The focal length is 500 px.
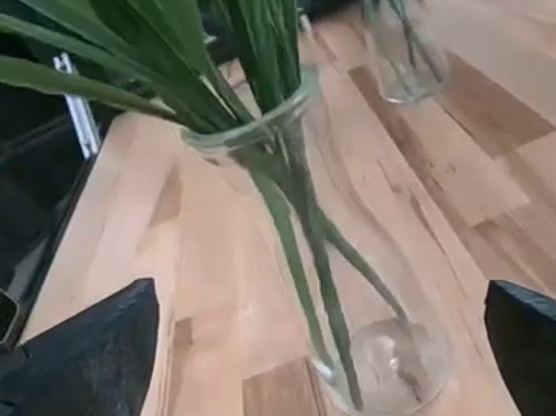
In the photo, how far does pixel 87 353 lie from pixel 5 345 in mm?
346

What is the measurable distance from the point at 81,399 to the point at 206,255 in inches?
11.30

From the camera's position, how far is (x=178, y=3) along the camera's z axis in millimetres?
121

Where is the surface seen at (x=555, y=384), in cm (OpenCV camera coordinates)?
(4.6, 2.9, 8.2)

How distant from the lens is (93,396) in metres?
0.07

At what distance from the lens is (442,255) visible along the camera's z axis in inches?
10.36

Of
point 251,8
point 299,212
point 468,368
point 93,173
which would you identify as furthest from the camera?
point 93,173

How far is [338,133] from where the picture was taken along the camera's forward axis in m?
0.42

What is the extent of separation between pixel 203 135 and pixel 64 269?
0.34m

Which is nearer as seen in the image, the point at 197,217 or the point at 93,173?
the point at 197,217

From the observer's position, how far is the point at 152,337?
3.93 inches

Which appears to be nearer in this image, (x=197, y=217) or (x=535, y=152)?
(x=535, y=152)

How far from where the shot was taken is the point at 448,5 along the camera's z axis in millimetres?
526

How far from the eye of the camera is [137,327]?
9.1cm

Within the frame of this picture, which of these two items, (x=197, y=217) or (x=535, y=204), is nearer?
(x=535, y=204)

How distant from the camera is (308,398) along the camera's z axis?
0.757 feet

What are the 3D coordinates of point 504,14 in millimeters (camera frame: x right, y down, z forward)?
(206, -177, 453)

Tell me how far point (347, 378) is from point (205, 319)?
125 millimetres

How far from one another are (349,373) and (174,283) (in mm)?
177

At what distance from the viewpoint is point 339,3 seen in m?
0.68

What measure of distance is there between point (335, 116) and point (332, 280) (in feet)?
0.92

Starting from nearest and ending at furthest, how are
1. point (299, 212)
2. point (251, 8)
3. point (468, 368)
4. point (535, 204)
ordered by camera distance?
point (251, 8)
point (299, 212)
point (468, 368)
point (535, 204)

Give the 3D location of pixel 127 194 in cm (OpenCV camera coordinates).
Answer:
(-15.0, -1.4, 50.2)
